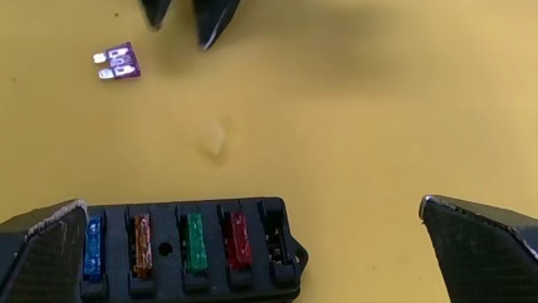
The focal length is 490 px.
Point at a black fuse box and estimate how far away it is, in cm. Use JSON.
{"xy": [206, 268], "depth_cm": 16.4}
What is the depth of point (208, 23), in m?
0.235
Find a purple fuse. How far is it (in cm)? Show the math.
Location: (120, 57)
Endpoints: (99, 70), (135, 58)
Size in pixels = √((135 − 99)² + (70 − 58)²) = 38 px
Physical size ≈ 1.7 cm
Depth = focal length × physical size / size in pixels = 490 × 1.7 / 38 = 21.9 cm
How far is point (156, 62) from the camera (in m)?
0.229
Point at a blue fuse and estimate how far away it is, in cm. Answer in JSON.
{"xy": [92, 262], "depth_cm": 16.3}
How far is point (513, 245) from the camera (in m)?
0.073
